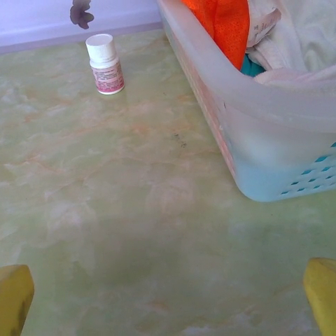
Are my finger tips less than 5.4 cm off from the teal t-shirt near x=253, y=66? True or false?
false
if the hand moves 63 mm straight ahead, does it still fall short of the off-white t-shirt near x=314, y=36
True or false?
true
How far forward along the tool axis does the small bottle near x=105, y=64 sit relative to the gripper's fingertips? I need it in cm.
approximately 20.2 cm
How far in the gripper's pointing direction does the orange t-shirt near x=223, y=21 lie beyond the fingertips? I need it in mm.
approximately 94 mm
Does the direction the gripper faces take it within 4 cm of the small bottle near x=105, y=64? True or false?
false
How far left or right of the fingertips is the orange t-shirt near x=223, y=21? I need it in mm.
right by 31 mm
